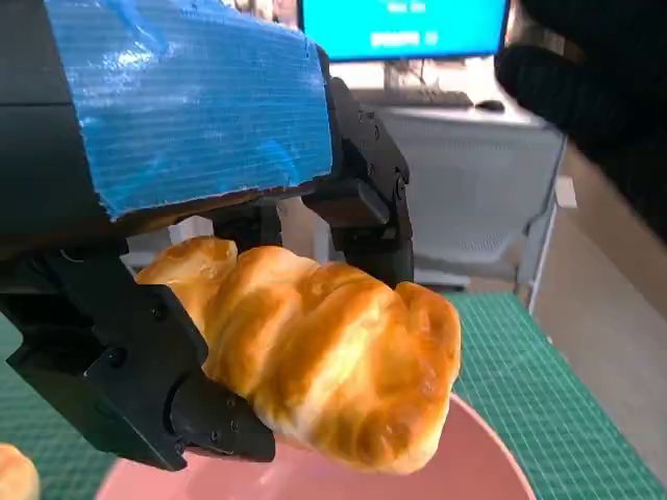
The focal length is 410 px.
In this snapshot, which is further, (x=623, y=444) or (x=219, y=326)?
(x=623, y=444)

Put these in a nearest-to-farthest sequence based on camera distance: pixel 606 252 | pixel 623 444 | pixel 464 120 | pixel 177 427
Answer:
pixel 177 427
pixel 623 444
pixel 464 120
pixel 606 252

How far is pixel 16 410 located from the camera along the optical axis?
1.092 ft

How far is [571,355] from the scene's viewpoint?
1381 millimetres

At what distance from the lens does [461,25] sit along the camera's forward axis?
3.420ft

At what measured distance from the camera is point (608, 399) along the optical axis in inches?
48.23

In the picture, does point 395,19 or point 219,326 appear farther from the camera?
point 395,19

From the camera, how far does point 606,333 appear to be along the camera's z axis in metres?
1.478

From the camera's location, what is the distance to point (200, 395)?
95 mm

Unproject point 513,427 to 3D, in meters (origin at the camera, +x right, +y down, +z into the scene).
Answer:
(0.148, 0.143, 0.332)

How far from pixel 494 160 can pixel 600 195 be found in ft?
5.428

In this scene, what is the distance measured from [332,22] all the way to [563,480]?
1.041 m

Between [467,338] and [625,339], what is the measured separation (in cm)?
139.8

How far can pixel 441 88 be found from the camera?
123.3cm

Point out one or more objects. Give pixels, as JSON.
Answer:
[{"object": "bread", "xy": [323, 358]}]

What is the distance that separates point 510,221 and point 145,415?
99.9cm

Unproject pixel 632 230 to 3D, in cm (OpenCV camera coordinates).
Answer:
(139.4, -10.2, 188.1)

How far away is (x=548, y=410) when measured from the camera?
348 millimetres
